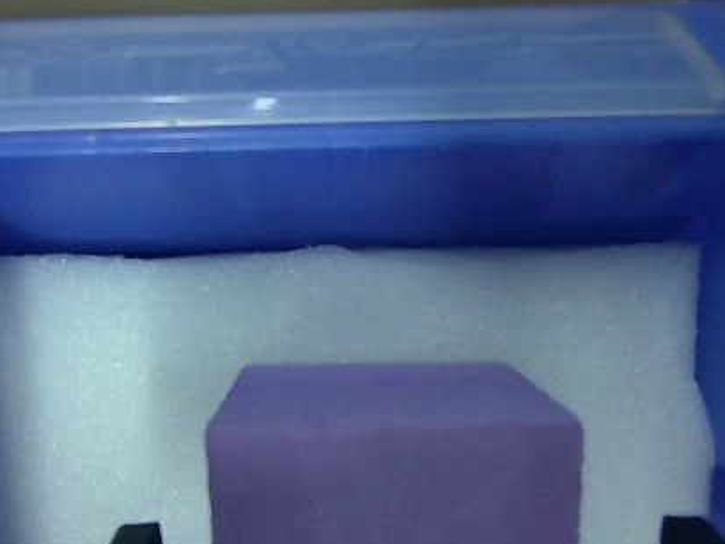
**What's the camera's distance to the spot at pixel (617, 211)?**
18.0 cm.

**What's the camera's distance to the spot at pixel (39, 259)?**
18.6 cm.

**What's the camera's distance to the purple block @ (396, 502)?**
12.8 cm.

